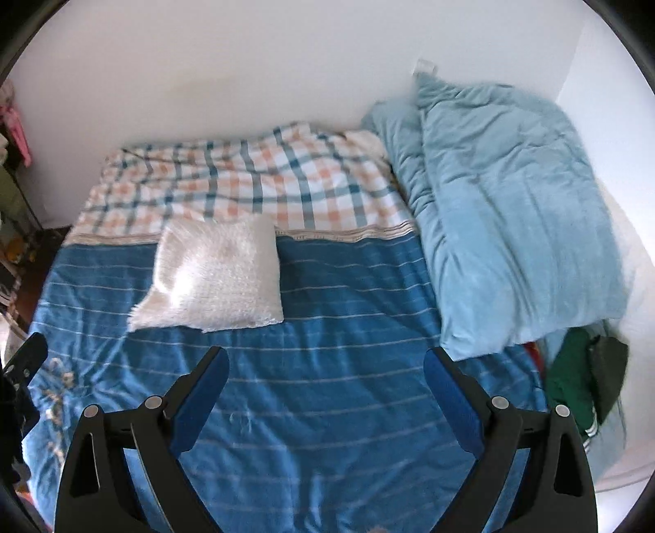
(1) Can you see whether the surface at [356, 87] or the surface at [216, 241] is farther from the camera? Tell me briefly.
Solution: Farther: the surface at [356, 87]
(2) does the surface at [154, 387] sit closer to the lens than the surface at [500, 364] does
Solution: Yes.
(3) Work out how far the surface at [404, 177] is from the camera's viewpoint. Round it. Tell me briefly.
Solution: Estimated at 29 inches.
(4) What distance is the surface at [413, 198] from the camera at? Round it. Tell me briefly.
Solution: Estimated at 27 inches.
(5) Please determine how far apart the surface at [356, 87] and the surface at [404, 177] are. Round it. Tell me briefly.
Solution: About 19 inches apart.
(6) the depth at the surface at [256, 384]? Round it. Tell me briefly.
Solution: Its depth is about 18 inches.
